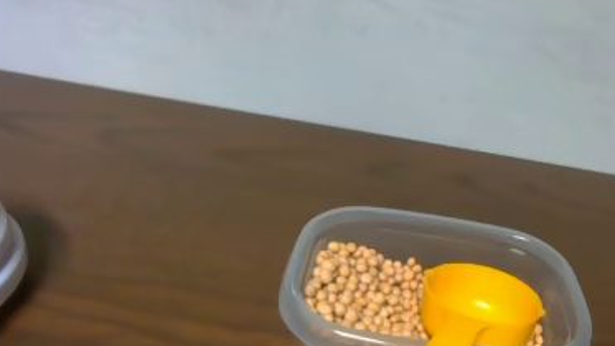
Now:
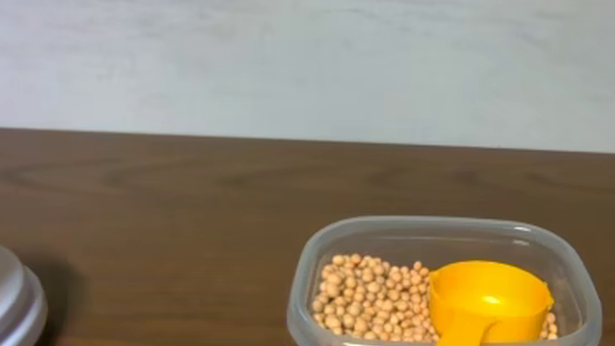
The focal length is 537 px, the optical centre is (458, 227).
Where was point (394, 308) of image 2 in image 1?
[385, 302]
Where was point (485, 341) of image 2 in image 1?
[476, 345]
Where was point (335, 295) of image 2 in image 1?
[328, 282]
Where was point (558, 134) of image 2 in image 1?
[557, 148]
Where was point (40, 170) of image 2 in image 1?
[31, 118]
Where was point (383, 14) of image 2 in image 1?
[400, 6]
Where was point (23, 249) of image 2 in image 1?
[7, 197]
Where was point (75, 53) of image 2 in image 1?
[81, 3]
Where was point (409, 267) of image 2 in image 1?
[403, 262]
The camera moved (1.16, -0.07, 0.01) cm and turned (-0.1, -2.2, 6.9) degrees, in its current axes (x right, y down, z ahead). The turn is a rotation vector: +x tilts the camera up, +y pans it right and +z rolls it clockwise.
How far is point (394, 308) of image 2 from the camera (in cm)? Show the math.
Same point in image 1: (385, 302)
Lens distortion: small
Without the rotation = (385, 302) rotated by (0.1, 2.2, -6.9) degrees = (415, 308)
Shift in x = 415 - 394 = 21 px
Pixels from centre = 415 - 458 = -43 px
Depth = (focal length * move right - pixels from centre * move ahead) / shift = (537 * 1.16 - (-43) * 0.01) / 21 = (622.92 - (-0.43)) / 21 = 623.35 / 21 = 29.7 cm
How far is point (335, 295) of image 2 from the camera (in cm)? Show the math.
Same point in image 1: (328, 282)
Lens distortion: small
Without the rotation = (328, 282) rotated by (0.1, 2.2, -6.9) degrees = (357, 294)
Shift in x = 357 - 335 = 22 px
Pixels from centre = 357 - 458 = -101 px
Depth = (focal length * move right - pixels from centre * move ahead) / shift = (537 * 1.16 - (-101) * 0.01) / 22 = (622.92 - (-1.01)) / 22 = 623.93 / 22 = 28.4 cm
